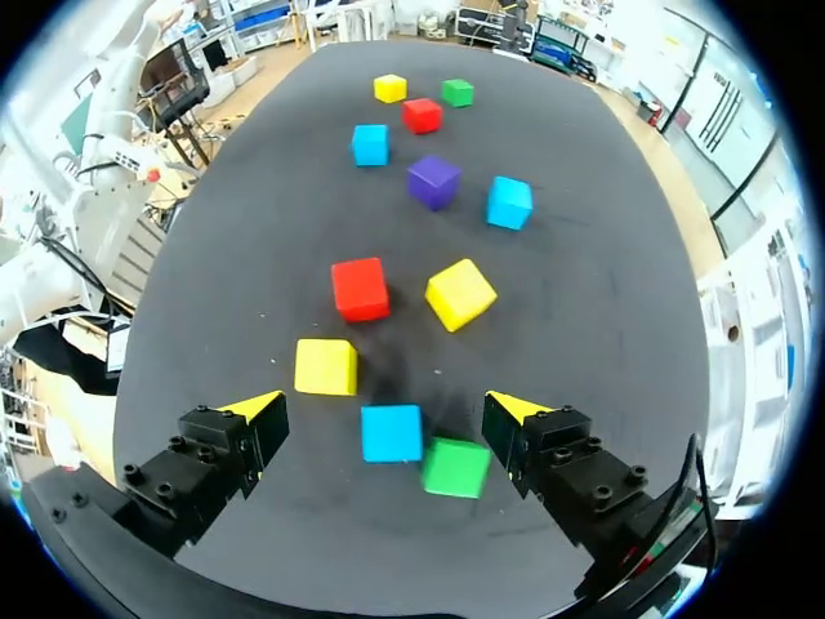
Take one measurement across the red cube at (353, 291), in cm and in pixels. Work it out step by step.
Actual size ≈ 3.1 cm
Opposite edges: (334, 294), (386, 286)
Size in the image = sqrt((386 - 334)^2 + (294 - 286)^2) = 53 px
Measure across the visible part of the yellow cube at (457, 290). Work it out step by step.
Actual size ≈ 3.3 cm
Opposite edges: (444, 271), (474, 316)
Size in the image = sqrt((474 - 444)^2 + (316 - 271)^2) = 54 px
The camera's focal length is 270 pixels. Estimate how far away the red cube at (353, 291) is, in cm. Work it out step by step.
Depth = focal length * actual size / size in the image = 270 * 3.1 / 53 = 15.8 cm
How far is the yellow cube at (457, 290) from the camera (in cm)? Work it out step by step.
Depth = focal length * actual size / size in the image = 270 * 3.3 / 54 = 16.5 cm
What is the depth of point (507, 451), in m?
0.077
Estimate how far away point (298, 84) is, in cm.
32.7
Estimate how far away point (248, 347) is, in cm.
17.8
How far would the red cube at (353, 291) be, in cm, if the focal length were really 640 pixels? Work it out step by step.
Depth = focal length * actual size / size in the image = 640 * 3.1 / 53 = 37.4 cm
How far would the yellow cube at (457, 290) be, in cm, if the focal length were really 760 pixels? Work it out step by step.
Depth = focal length * actual size / size in the image = 760 * 3.3 / 54 = 46.4 cm
